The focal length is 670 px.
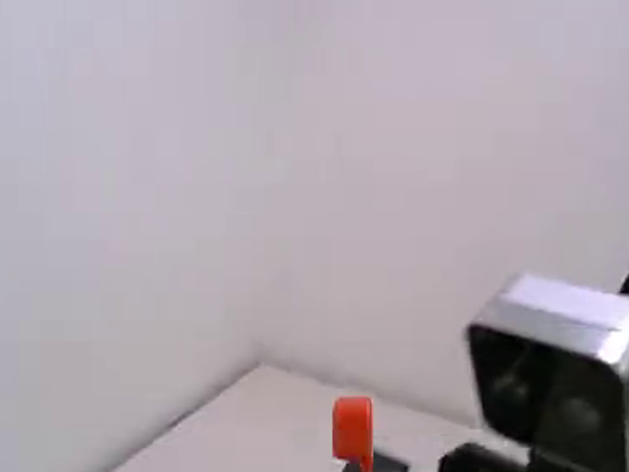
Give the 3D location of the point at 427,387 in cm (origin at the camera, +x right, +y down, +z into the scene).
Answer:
(17.1, 23.0, 99.1)

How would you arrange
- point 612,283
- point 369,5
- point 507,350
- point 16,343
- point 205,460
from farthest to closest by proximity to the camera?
point 369,5
point 612,283
point 205,460
point 16,343
point 507,350

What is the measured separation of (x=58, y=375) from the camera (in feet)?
2.168

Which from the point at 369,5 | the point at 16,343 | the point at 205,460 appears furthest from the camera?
the point at 369,5

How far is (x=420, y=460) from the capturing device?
2.784 ft

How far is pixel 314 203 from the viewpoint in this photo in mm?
1006

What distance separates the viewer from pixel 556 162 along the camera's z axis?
2.847 ft

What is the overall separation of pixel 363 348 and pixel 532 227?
31.6cm

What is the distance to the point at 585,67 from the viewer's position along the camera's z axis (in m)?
0.836

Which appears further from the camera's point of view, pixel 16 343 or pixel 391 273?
pixel 391 273

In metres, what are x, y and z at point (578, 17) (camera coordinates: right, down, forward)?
(0.334, -0.275, 0.830)

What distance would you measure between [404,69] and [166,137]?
1.160 feet

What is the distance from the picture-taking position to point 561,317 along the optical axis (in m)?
0.149

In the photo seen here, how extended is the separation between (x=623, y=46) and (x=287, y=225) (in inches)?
20.68

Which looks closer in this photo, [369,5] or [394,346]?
[369,5]

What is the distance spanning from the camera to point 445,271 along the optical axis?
0.951 meters

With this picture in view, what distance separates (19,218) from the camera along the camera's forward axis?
23.05 inches

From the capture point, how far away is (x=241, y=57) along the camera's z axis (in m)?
0.870

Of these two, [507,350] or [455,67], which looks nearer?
[507,350]

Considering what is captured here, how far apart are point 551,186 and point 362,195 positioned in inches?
10.50

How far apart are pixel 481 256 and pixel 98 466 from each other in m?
0.559

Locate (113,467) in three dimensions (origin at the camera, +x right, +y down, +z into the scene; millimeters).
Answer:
(-227, 263, 755)

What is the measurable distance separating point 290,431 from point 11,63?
55.2cm
